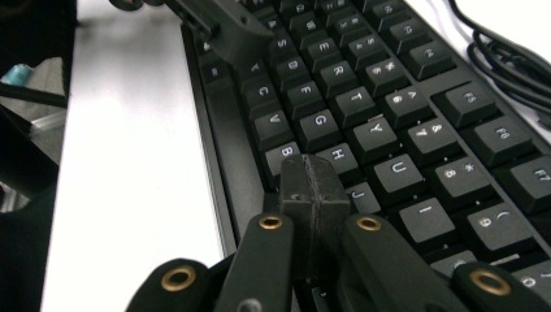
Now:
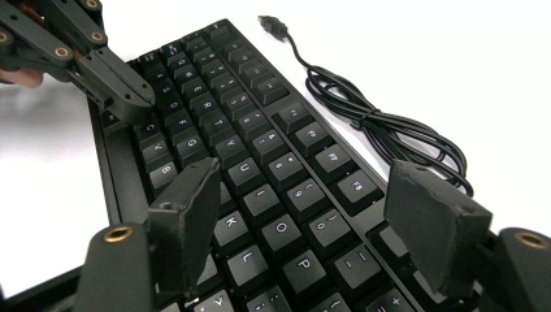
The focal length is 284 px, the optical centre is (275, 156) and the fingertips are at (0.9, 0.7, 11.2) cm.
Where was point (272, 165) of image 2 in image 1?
[440, 172]
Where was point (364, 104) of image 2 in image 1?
out of view
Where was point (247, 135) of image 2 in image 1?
[398, 121]
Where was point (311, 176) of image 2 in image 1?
[502, 199]
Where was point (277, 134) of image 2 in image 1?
[444, 126]
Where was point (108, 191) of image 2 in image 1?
[212, 165]
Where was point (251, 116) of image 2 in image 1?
[403, 94]
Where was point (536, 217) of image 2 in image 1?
out of view
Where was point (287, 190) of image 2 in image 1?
[468, 214]
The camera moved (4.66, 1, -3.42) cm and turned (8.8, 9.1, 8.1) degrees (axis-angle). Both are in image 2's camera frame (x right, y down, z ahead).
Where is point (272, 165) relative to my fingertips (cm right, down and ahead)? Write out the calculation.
In image 1: (440, 172)
Lens distortion: small
With the camera's turn undone = (440, 172) rotated by (-8.8, -9.1, -8.1) degrees = (390, 194)
Shift in x = 390 − 272 = 118 px
Pixels from centre = 390 − 275 = 115 px
Depth = (focal length × move right − pixels from centre × move ahead) ÷ shift = (284 × 4.66 − 115 × (-3.42)) ÷ 118 = (1323.44 − (-393.3)) ÷ 118 = 1716.74 ÷ 118 = 14.5 cm
Right of the camera = (x − centre x) × depth ÷ focal length = (272 − 275) × 14.5 ÷ 284 = -0.2 cm
Down from the camera = (y − centre y) × depth ÷ focal length = (165 − 156) × 14.5 ÷ 284 = 0.5 cm
Offset = (right, down, depth) − fingertips = (-0.2, 0.5, 14.5) − (0.9, 0.7, 11.2) = (-1.1, -0.2, 3.3) cm
Is that point where the fingertips would close? no
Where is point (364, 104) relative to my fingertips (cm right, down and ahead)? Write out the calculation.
In image 1: out of view, so can't triangulate
Estimated depth ≈ 17.6 cm
Right of the camera = (x − centre x) × depth ÷ focal length = (364 − 275) × 17.6 ÷ 284 = 5.5 cm
Down from the camera = (y − centre y) × depth ÷ focal length = (104 − 156) × 17.6 ÷ 284 = -3.2 cm
Offset = (right, down, depth) − fingertips = (5.5, -3.2, 17.6) − (0.9, 0.7, 11.2) = (4.6, -3.9, 6.4) cm
Is that point where the fingertips would close? no
